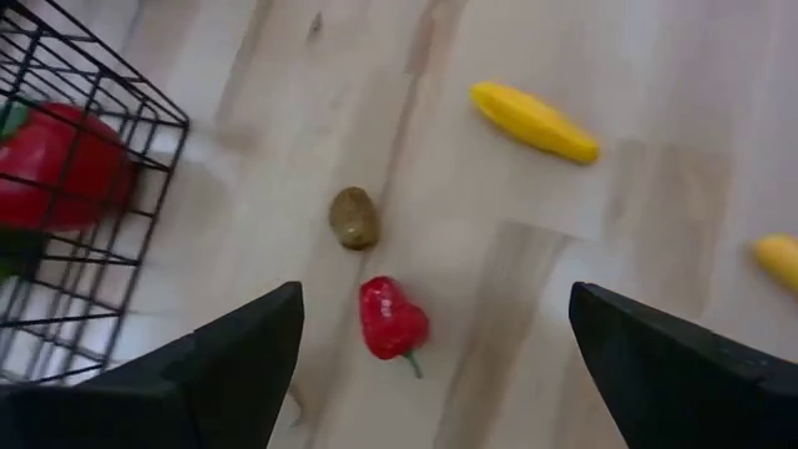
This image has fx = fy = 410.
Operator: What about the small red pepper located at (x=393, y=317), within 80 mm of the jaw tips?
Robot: yes
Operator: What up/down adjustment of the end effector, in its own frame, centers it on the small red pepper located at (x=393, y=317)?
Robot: 35 mm down
